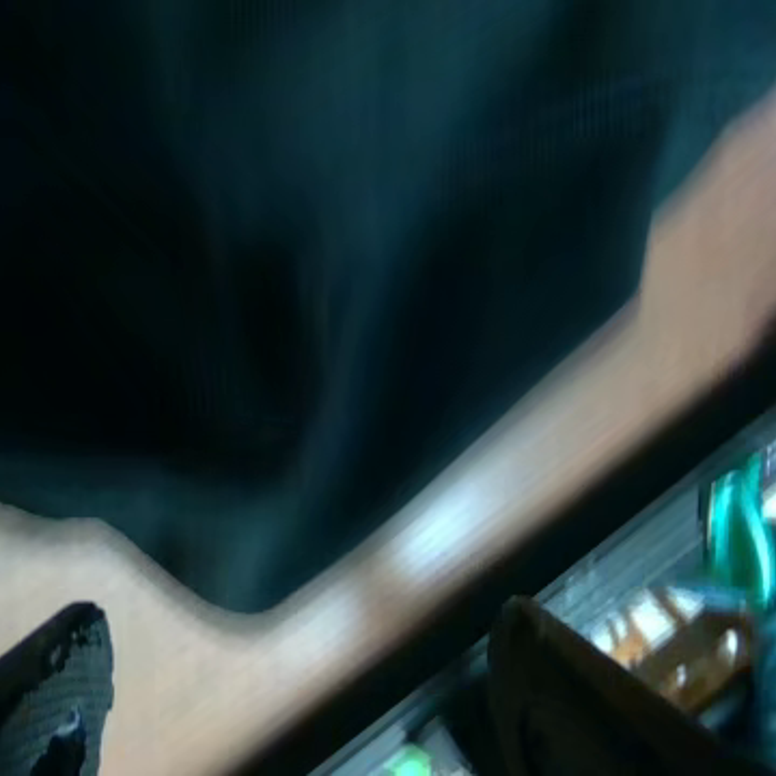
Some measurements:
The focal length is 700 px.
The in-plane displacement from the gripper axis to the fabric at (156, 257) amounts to 2.0 cm left and 4.5 cm up.
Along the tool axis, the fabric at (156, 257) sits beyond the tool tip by 2.8 cm.
